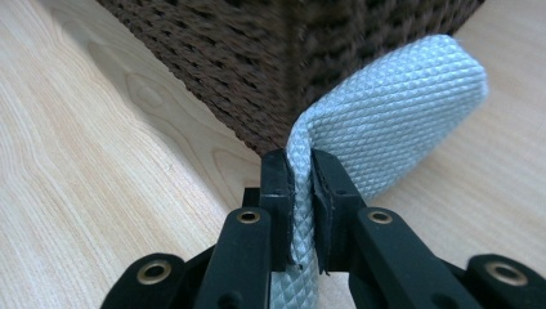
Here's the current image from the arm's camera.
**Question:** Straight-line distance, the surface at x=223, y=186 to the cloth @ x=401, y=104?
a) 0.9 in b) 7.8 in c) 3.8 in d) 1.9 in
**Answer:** c)

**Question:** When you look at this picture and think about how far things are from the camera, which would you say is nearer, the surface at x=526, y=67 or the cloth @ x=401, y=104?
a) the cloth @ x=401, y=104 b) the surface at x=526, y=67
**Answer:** a)

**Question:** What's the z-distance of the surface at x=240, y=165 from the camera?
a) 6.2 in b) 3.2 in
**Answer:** a)

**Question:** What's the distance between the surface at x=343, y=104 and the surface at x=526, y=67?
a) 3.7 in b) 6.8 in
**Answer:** b)

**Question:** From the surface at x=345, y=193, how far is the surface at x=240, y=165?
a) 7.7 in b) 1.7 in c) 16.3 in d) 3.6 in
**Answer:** d)

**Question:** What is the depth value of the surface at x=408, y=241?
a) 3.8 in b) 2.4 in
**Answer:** b)

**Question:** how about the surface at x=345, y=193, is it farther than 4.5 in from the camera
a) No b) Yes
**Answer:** a)

